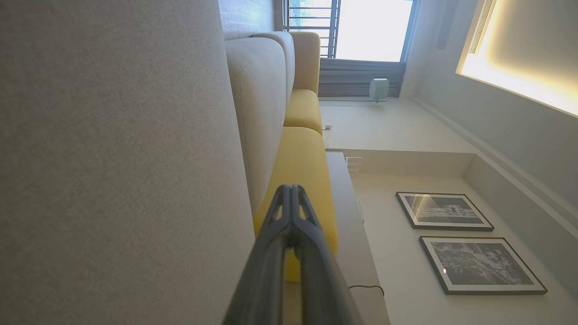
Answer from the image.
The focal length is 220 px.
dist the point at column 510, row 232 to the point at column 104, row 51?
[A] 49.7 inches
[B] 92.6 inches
B
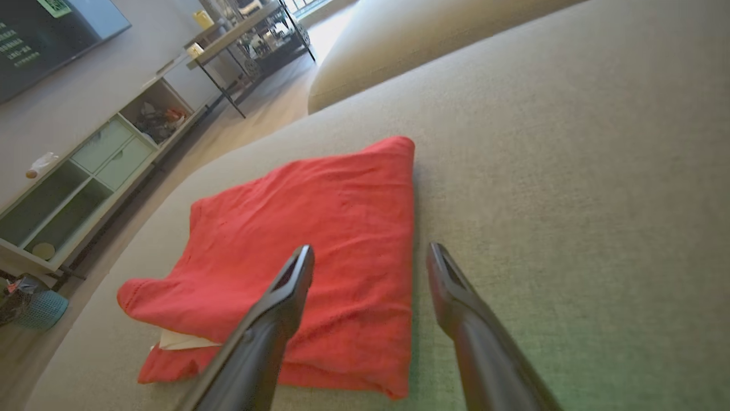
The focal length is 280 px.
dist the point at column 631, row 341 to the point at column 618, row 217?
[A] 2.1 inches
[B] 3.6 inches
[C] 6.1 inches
A
